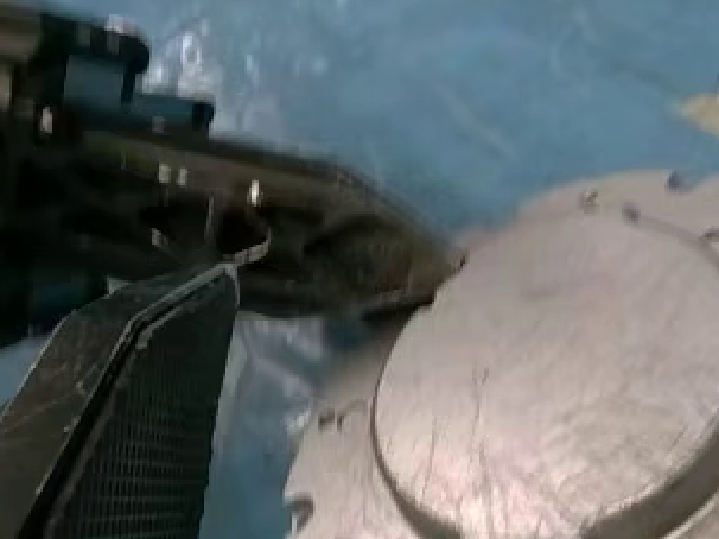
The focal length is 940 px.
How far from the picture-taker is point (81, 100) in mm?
160

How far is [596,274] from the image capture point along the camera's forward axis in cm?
13.2

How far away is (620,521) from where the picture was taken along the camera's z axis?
108 mm

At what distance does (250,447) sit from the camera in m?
0.205

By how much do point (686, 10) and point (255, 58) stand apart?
0.146 m

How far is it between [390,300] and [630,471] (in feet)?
0.170

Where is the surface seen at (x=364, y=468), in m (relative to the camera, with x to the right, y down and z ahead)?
(0.001, 0.029, 0.137)

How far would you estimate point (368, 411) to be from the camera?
0.474 feet

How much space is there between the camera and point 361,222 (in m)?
0.148

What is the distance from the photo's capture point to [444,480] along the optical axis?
12.2cm

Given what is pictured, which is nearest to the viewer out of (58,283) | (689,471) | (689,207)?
(689,471)

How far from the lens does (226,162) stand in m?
0.149

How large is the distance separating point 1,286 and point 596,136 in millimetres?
138

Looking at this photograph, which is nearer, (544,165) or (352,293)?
(352,293)

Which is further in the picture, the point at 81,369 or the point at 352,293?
the point at 352,293

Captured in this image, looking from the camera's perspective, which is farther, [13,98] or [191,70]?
[191,70]

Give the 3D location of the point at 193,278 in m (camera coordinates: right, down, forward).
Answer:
(-0.016, 0.001, 0.094)

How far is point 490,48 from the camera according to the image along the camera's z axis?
0.874 ft

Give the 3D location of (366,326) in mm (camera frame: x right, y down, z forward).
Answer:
(2, 9, 157)

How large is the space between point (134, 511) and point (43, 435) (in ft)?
0.036

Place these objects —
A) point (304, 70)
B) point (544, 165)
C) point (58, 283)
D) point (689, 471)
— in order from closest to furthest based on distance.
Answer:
point (689, 471) < point (58, 283) < point (544, 165) < point (304, 70)

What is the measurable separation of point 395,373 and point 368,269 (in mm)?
20
